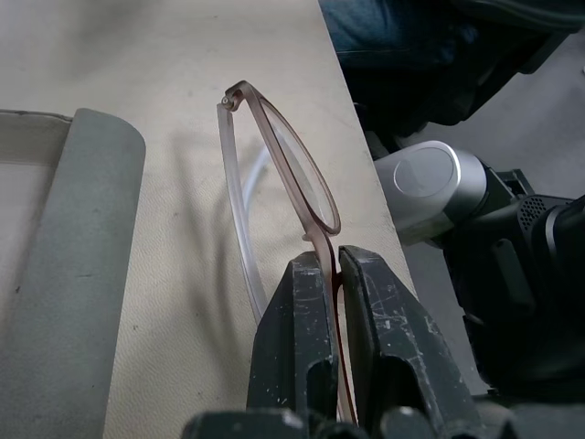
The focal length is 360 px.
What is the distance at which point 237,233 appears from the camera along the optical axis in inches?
5.28

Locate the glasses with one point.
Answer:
(293, 174)

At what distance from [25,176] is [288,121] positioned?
104mm

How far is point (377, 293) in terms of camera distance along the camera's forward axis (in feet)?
0.238

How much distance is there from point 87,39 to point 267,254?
0.128 meters

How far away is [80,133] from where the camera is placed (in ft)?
0.351

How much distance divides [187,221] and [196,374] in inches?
2.07

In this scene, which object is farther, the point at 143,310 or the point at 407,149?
the point at 407,149

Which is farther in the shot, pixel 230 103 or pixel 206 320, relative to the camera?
pixel 230 103

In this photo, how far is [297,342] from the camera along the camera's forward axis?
64 mm

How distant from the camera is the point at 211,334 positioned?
11.5cm

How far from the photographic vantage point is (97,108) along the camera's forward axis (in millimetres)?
145

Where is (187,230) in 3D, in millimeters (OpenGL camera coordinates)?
(-38, -3, -130)

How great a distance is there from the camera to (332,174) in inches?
6.09

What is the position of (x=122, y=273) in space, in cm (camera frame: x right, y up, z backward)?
(-4.7, -1.4, -9.9)

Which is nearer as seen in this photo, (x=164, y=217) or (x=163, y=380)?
(x=163, y=380)

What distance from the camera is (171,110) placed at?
0.499ft

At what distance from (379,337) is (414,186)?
269mm
